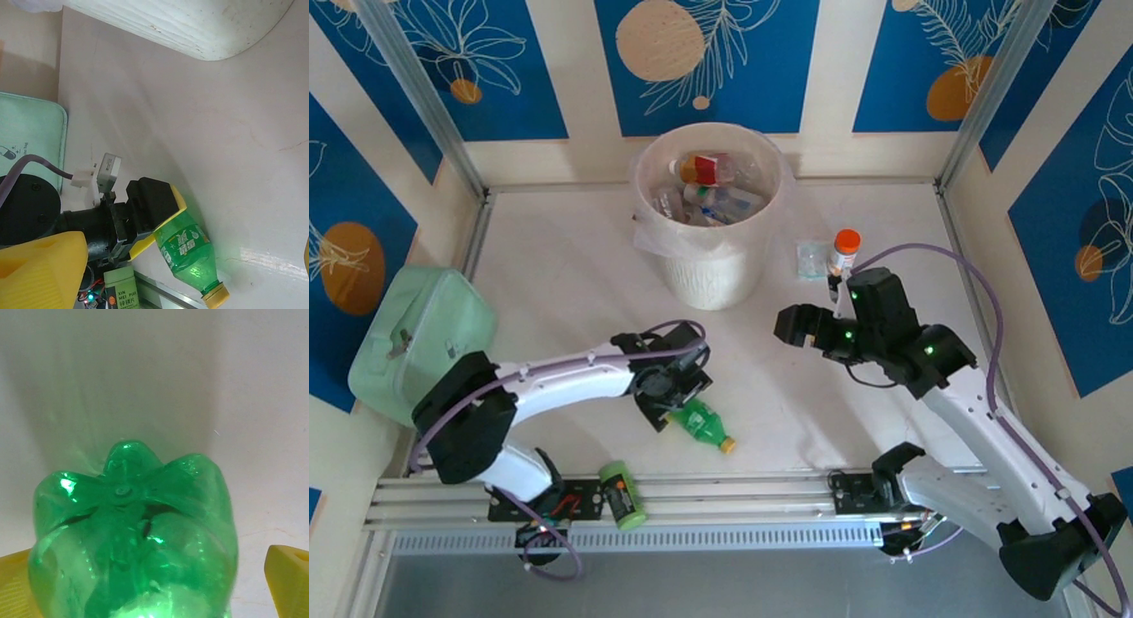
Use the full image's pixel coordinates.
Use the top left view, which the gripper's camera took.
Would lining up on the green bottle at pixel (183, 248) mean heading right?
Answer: No.
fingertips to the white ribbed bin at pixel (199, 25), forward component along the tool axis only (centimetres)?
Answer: 21.8 cm.
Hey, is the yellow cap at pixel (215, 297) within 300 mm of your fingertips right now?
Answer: Yes.
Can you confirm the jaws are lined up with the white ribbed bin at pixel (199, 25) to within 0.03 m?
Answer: No.
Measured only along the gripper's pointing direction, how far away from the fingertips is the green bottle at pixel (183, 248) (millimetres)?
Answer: 154 mm.
